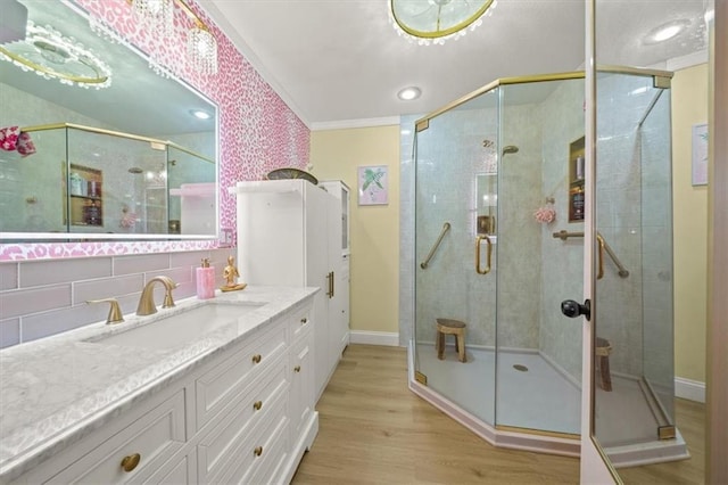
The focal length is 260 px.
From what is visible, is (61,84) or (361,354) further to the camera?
(361,354)

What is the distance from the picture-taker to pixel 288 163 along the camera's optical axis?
249 centimetres

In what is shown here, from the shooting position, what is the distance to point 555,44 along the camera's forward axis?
182 centimetres

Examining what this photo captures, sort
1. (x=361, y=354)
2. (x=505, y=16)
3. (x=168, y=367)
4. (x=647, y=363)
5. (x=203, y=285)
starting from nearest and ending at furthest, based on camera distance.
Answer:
(x=168, y=367) → (x=647, y=363) → (x=203, y=285) → (x=505, y=16) → (x=361, y=354)

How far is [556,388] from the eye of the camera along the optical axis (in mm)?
1977

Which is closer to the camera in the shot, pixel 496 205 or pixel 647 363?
pixel 647 363

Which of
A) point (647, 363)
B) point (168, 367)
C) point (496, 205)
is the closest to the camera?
point (168, 367)

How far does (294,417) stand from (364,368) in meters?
1.23

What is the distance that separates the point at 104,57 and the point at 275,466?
6.02 ft

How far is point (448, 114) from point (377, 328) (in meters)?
2.34

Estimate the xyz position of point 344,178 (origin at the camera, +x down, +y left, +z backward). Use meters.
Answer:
(-0.76, 0.24, -3.02)

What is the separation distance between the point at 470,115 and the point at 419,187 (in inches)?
30.4

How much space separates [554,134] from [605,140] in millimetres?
1750

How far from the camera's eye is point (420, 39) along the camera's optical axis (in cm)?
140

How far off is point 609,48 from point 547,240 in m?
1.91

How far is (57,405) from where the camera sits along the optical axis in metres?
0.46

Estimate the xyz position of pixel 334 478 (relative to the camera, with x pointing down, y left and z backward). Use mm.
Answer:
(1209, 149, -1308)

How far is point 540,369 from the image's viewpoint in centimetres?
228

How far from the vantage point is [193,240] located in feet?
4.69

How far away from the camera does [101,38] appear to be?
3.28ft

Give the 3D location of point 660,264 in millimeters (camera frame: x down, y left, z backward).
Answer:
(64, -857, -738)

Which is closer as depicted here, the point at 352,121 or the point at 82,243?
the point at 82,243

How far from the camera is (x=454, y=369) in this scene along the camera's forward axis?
7.39 ft
